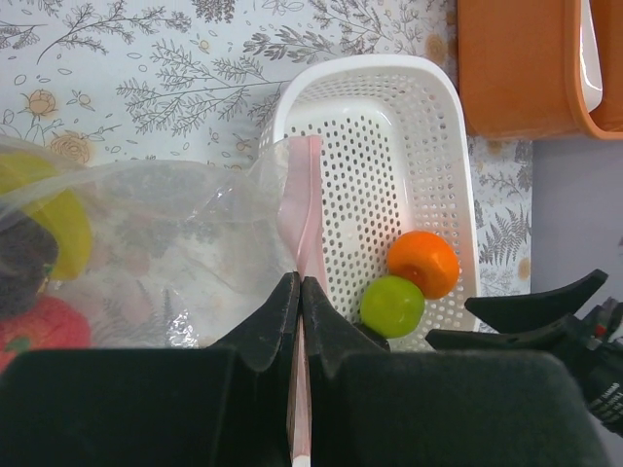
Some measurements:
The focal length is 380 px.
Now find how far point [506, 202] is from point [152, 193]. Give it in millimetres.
555
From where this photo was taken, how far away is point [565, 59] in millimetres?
386
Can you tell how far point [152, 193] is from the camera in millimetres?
328
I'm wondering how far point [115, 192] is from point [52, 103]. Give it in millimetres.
81
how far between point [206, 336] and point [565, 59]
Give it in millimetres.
458
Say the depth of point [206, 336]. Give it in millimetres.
375
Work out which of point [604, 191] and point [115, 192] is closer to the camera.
point [115, 192]
